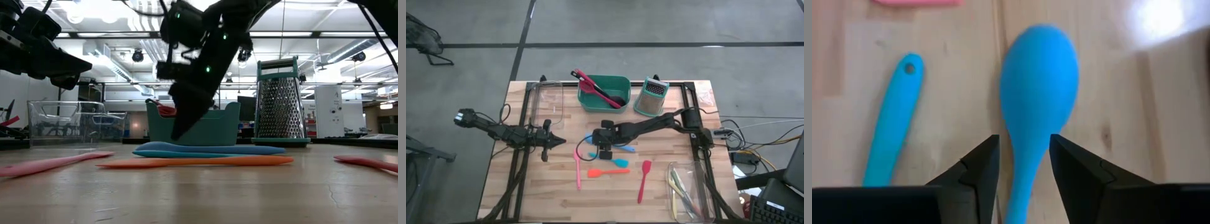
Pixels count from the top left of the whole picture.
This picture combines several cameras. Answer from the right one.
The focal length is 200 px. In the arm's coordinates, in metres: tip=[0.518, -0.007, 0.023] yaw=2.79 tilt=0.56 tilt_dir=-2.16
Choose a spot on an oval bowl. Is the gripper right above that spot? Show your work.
Oval bowl: pixel (1037, 87)
Going straight down, the gripper lands at: (1023, 146)
Gap right in the picture ≈ 0.010 m
Gap up in the picture ≈ 0.038 m
Picture right, in the arm's axes = (cos(yaw), sin(yaw)) = (cos(2.79), sin(2.79)) = (-0.939, 0.344)
Picture up, in the arm's axes = (-sin(yaw), cos(yaw)) = (-0.344, -0.939)
Move = gap right × picture right + gap up × picture up = 0.010 × (-0.939, 0.344) + 0.038 × (-0.344, -0.939) = (-0.022, -0.032) m
New position = tip + move = (0.518, -0.007) + (-0.022, -0.032) = (0.496, -0.039) m
Distance to move = √((-0.022)² + (-0.032)²) = 0.039 m
Lined up (within 0.02 m)? 0.039 ≥ 0.02, so no
